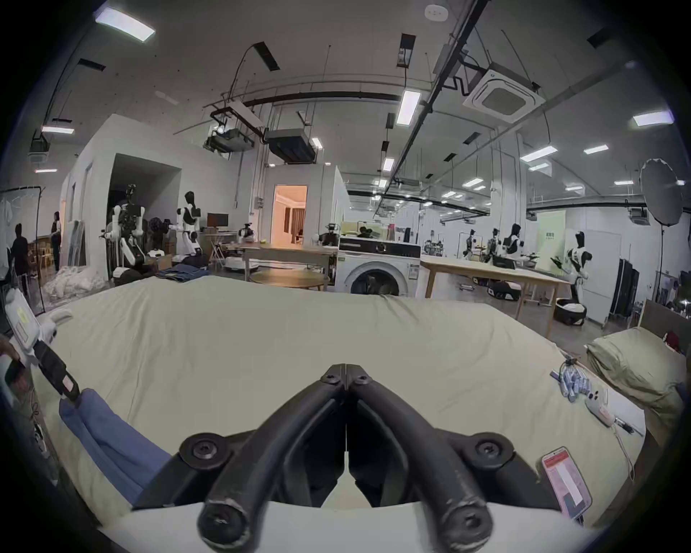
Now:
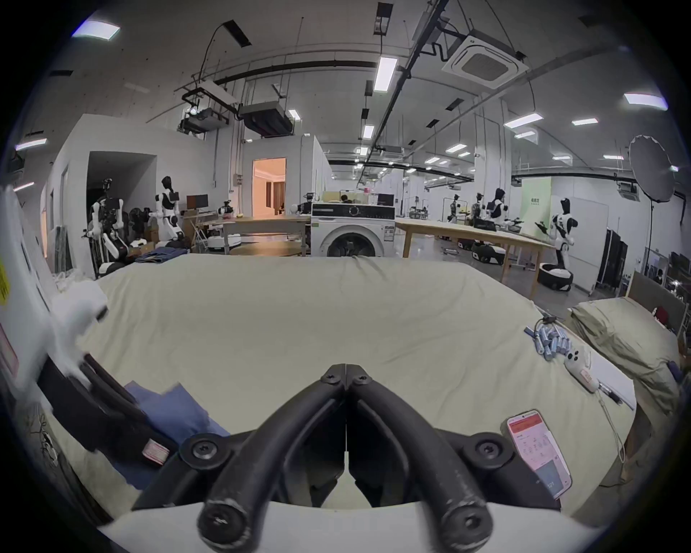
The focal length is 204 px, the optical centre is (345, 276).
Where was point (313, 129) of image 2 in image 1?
[334, 159]
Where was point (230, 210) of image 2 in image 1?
[250, 232]
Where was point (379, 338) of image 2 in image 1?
[426, 389]
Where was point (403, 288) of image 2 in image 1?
[438, 333]
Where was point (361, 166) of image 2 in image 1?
[378, 198]
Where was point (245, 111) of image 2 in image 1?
[270, 136]
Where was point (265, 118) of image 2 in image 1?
[289, 144]
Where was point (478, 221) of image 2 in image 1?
[496, 258]
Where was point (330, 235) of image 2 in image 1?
[356, 270]
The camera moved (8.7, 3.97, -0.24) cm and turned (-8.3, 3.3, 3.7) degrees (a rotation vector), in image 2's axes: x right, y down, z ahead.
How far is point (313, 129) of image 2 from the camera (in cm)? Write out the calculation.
In image 1: (334, 159)
Lens distortion: too large to triangulate
Depth ≈ 748.9 cm
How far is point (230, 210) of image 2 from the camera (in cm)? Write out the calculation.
In image 1: (250, 232)
Lens distortion: too large to triangulate
Depth ≈ 339.0 cm
